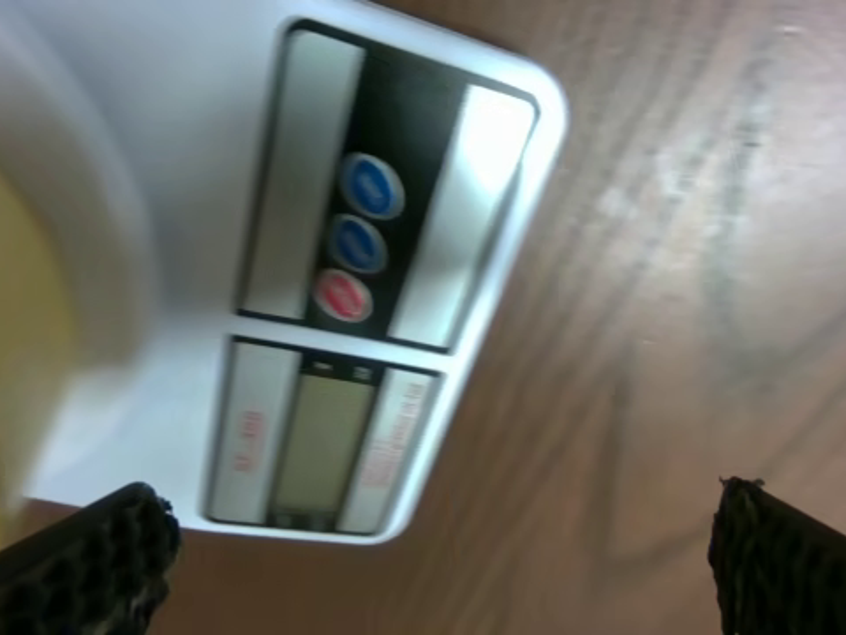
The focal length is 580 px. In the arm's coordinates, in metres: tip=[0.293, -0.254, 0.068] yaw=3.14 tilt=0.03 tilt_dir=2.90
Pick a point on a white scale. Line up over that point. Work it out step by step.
White scale: pixel (279, 157)
Spot straight below the gripper: (441, 345)
Gap right in the image ≈ -0.034 m
Gap up in the image ≈ 0.050 m
Image right, in the arm's axes = (cos(yaw), sin(yaw)) = (cos(3.14), sin(3.14)) = (-1.000, 0.002)
Image up, in the arm's axes = (-sin(yaw), cos(yaw)) = (-0.002, -1.000)
Move = gap right × image right + gap up × image up = -0.034 × (-1.000, 0.002) + 0.050 × (-0.002, -1.000) = (0.034, -0.050) m
Goal = tip + move = (0.293, -0.254) + (0.034, -0.050) = (0.327, -0.304) m
Length of the move = √(0.034² + (-0.050)²) = 0.060 m
Lined up already (within 0.02 m)? 0.060 ≥ 0.02, so no
